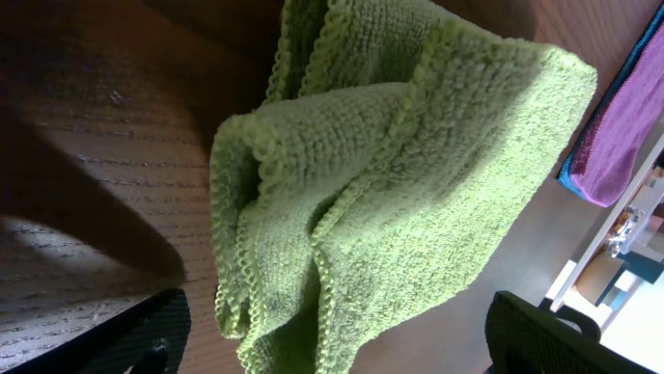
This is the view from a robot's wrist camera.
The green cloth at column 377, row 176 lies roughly 0.045m from the fingertips.
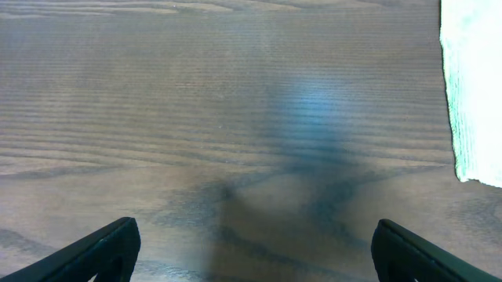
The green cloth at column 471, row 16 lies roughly 0.316m from the fingertips.
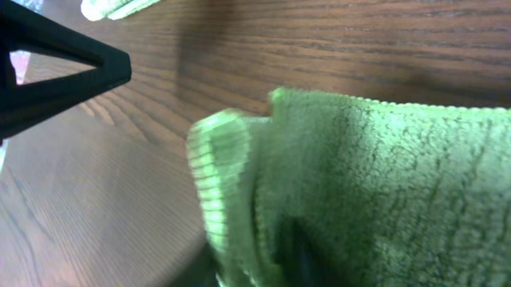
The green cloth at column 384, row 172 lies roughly 0.058m from the fingertips.
